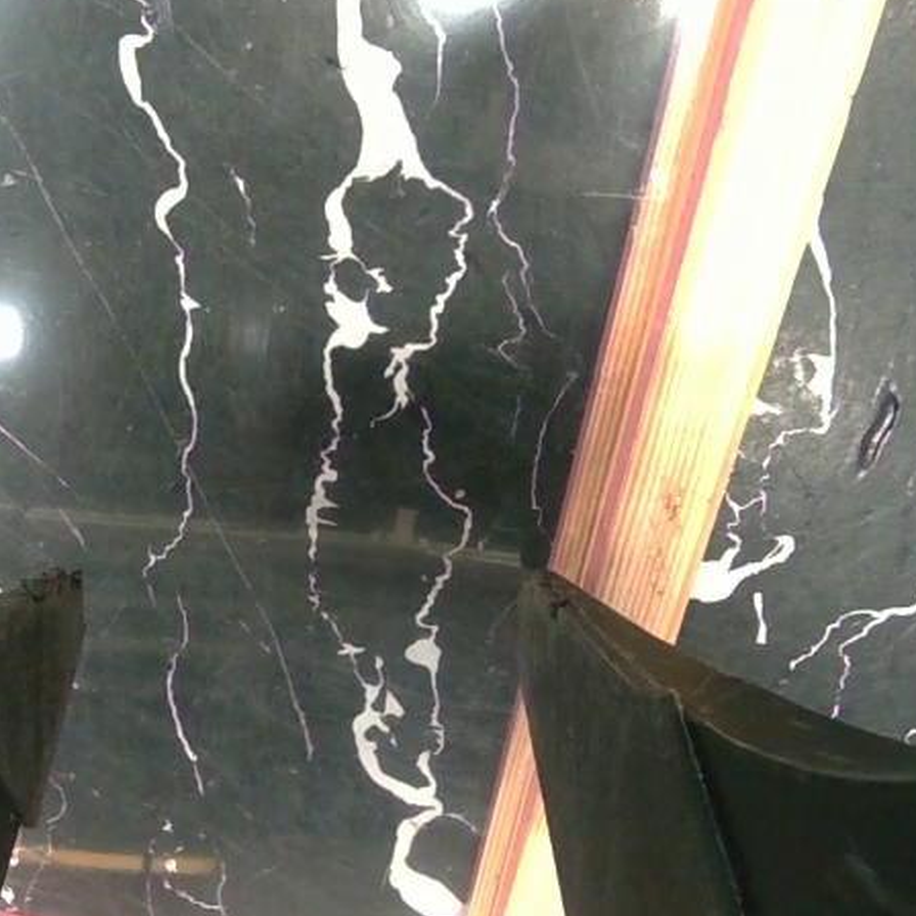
Tell me if the pane at [142, 256] is further right than the fingers. (Y/N)
Answer:
N
How far does the arm still need to advance before the fingertips are even with the pane at [142, 256]?
Answer:
4.7 cm
